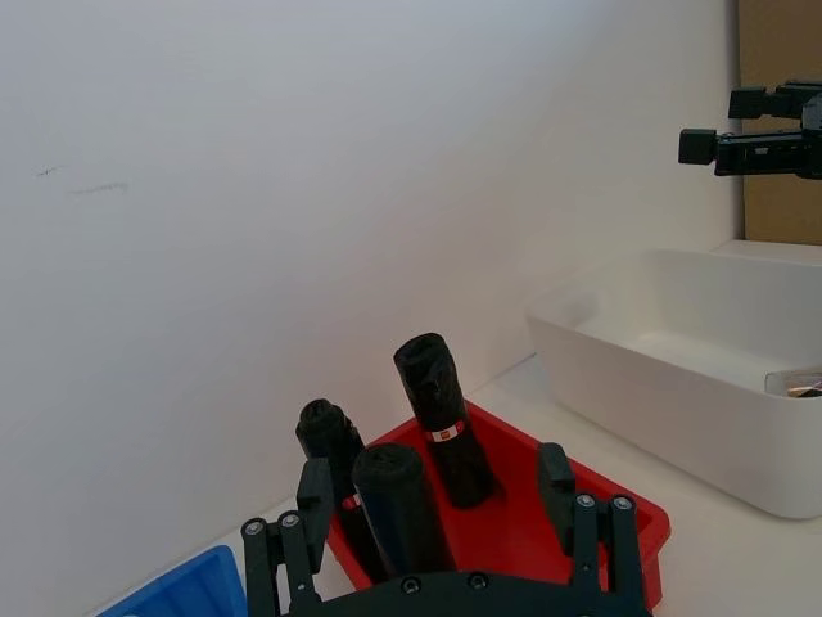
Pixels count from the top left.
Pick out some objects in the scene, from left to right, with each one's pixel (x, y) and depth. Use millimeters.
- blue plastic tray: [208, 584], 390 mm
- black cylindrical bottle: [323, 429], 354 mm
- black cylindrical bottle: [393, 487], 272 mm
- black cylindrical bottle: [425, 365], 393 mm
- red plastic tray: [511, 532], 416 mm
- white plastic bin: [672, 352], 579 mm

